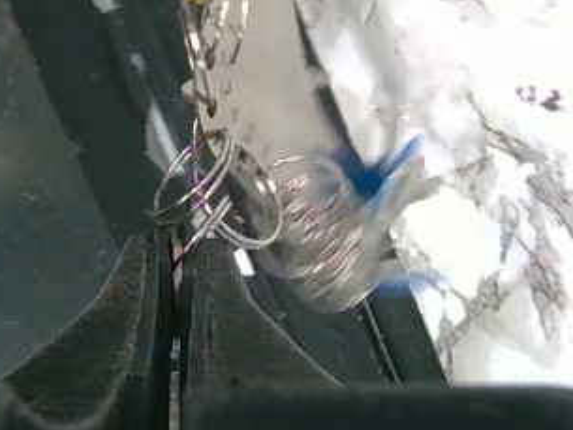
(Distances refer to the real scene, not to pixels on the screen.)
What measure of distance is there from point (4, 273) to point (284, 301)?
0.615 ft

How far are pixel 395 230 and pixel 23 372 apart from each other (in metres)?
0.313

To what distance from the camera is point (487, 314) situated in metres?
0.382

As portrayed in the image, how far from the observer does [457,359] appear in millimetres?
395

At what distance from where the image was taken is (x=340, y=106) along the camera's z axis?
368mm

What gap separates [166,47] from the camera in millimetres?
383

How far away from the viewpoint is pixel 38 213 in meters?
0.442

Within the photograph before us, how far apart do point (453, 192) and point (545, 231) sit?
0.045m

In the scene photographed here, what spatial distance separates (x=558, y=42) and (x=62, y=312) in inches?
12.74

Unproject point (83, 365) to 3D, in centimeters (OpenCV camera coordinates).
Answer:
(-2.2, 1.6, 8.1)

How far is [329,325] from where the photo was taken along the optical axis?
41.3 cm

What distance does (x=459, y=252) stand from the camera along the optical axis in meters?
0.375

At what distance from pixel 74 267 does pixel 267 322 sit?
0.373 m

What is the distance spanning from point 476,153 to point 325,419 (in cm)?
33.8

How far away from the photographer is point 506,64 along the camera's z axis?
339mm

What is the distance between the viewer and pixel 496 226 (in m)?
0.366

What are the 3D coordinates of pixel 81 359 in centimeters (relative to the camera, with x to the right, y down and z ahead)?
(-2.3, 1.6, 8.3)

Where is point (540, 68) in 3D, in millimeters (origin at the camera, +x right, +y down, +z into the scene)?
(113, -66, 336)
